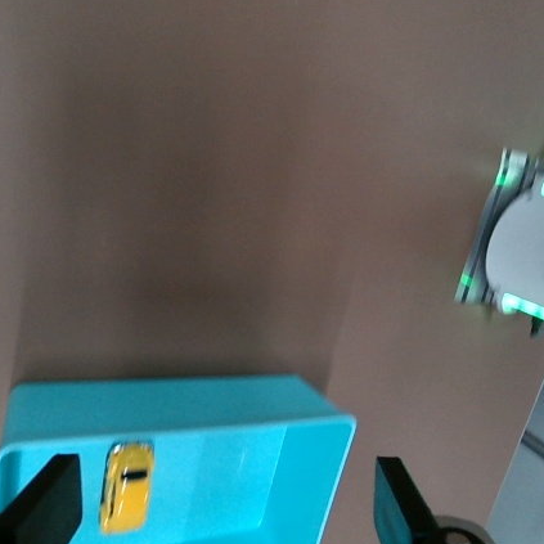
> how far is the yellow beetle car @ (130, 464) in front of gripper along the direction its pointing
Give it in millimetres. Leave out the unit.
312
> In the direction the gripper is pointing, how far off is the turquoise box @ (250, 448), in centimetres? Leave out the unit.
40.3
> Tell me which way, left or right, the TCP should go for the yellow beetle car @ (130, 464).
left
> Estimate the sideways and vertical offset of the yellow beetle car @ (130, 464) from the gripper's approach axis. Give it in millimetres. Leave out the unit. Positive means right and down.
[-119, 151]
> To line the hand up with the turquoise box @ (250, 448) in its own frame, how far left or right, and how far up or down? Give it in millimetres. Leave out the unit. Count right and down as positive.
[-3, 173]
